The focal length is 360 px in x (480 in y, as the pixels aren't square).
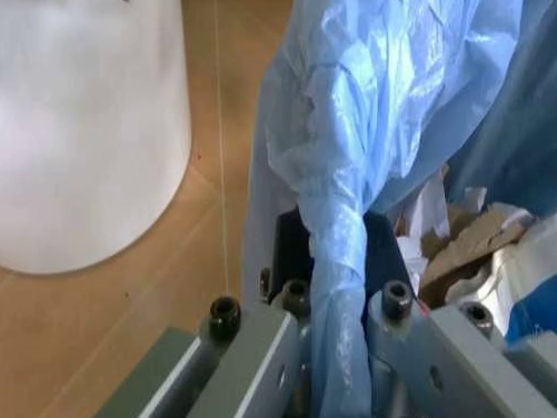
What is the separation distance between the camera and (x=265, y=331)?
8.3 cm

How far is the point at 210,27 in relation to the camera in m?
0.707

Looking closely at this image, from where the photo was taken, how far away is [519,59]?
0.174 metres

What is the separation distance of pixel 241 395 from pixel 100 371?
0.452m

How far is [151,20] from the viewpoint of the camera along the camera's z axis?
36.0 centimetres

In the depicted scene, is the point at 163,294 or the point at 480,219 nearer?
the point at 480,219

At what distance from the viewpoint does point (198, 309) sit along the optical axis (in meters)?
0.489

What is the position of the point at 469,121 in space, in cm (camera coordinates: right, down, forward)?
(8.5, -2.9, 15.5)

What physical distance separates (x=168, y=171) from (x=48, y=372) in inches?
9.09

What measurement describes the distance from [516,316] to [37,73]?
0.359 meters

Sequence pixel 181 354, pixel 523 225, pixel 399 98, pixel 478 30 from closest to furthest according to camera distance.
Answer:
pixel 181 354
pixel 399 98
pixel 478 30
pixel 523 225

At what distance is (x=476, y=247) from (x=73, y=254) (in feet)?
1.506

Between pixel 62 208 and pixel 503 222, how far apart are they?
16.49 inches

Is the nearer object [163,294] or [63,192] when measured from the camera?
[63,192]

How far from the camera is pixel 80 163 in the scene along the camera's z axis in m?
0.378

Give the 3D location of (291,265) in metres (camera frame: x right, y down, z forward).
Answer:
(0.004, 0.012, 0.108)

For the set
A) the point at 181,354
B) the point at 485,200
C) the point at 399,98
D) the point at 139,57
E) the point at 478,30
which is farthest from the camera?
the point at 139,57

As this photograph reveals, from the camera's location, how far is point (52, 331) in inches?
18.31

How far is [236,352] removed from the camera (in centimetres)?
7.8

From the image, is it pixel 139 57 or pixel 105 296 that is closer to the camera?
pixel 139 57

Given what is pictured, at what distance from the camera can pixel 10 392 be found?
43.5cm

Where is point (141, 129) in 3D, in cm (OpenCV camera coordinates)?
(-15.3, -6.7, 41.2)

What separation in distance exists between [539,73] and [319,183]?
147 millimetres
